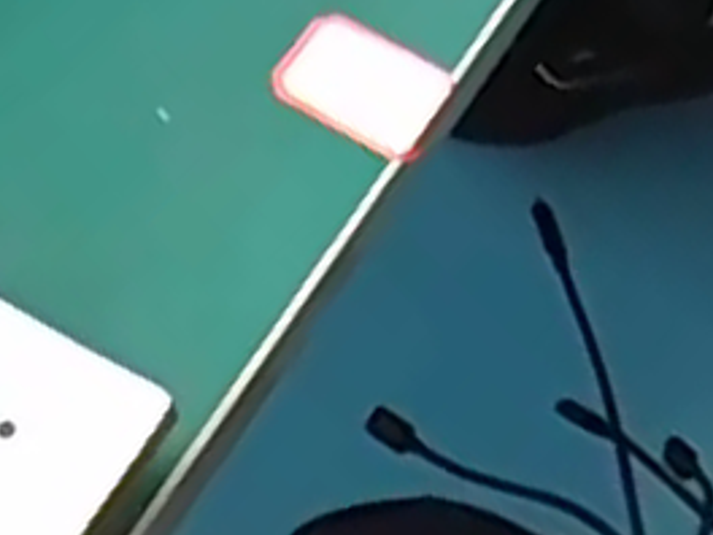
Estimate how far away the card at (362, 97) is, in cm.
38.4
